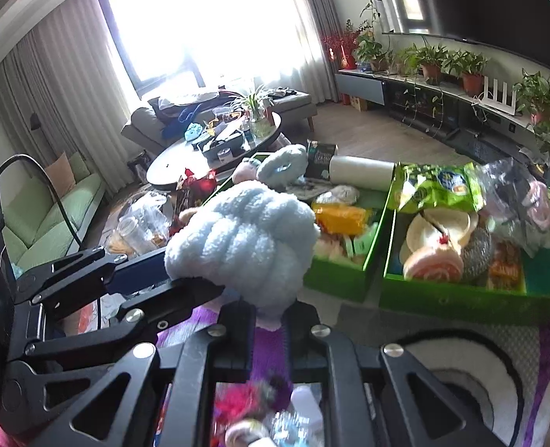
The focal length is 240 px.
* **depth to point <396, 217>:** 257 millimeters
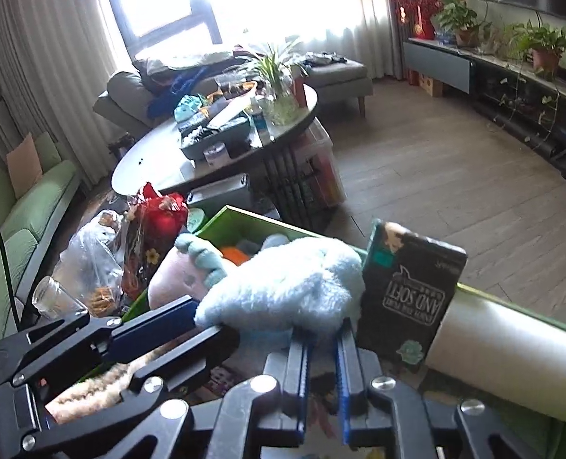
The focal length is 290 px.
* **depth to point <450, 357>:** 101 millimeters
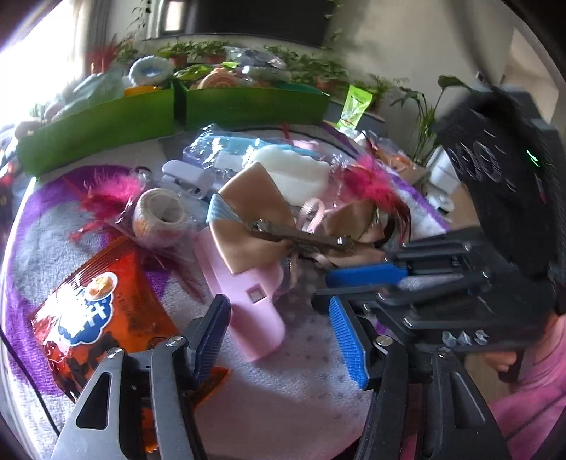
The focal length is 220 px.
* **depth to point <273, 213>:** 161 millimeters
